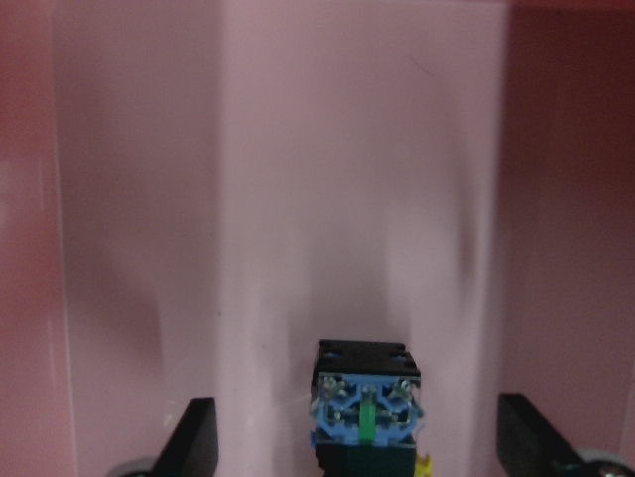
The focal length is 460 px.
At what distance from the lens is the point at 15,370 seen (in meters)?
0.176

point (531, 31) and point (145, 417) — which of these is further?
point (145, 417)

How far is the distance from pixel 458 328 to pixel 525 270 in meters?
0.032

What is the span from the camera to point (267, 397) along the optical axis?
7.01 inches

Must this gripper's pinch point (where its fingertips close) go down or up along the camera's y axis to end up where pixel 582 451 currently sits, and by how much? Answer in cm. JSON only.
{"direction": "down", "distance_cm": 2.6}

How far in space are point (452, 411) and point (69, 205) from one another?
0.163 meters

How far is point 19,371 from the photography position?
0.176 metres

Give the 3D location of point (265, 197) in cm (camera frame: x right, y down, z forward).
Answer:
(-1.9, -1.5, 16.6)

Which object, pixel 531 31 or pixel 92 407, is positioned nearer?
pixel 531 31

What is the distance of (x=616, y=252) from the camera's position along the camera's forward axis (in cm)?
16.9

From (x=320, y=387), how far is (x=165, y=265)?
0.235ft

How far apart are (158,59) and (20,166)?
6.3 centimetres

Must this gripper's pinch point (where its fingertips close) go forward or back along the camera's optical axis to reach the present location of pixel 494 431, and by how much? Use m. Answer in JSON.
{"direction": "forward", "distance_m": 0.020}

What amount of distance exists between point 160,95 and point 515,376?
16.7 cm

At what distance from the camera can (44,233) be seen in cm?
16.7

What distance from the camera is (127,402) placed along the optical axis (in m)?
0.177

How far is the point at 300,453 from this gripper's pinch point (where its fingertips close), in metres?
0.039

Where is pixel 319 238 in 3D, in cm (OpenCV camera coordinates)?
(0.0, -0.1, 16.8)

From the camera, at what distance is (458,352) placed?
0.576 feet

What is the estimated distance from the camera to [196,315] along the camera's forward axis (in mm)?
172

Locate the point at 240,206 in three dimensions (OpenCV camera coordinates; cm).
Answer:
(-2.8, -1.2, 16.6)

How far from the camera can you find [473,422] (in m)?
0.180

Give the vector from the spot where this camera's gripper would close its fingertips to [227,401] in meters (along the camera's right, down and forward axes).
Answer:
(-0.047, 0.005, 0.018)

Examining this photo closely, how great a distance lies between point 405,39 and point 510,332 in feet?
0.372
